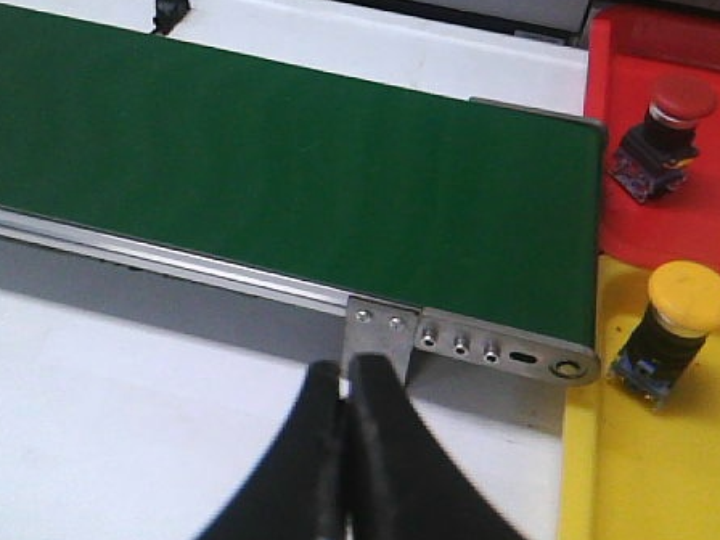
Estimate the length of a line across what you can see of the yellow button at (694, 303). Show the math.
Real size ≈ 3.6 cm
Endpoints: (673, 261), (709, 331)
Size in the image = √((709 − 673)² + (331 − 261)²) = 79 px
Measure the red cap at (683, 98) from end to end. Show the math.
Real size ≈ 3.5 cm
Endpoints: (651, 98), (715, 98)
Size in the image = 715 − 651 = 64 px
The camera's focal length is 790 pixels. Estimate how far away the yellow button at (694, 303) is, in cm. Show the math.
Depth = focal length × real size ÷ size in the image = 790 × 3.6 ÷ 79 = 36.0 cm
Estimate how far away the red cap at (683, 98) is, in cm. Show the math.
Depth = focal length × real size ÷ size in the image = 790 × 3.5 ÷ 64 = 43.2 cm
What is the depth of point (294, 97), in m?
0.44
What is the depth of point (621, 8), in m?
0.58
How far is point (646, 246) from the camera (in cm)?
47.1
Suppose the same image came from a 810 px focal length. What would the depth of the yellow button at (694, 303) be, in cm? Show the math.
Depth = focal length × real size ÷ size in the image = 810 × 3.6 ÷ 79 = 36.9 cm
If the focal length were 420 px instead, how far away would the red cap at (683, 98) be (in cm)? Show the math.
Depth = focal length × real size ÷ size in the image = 420 × 3.5 ÷ 64 = 23.0 cm
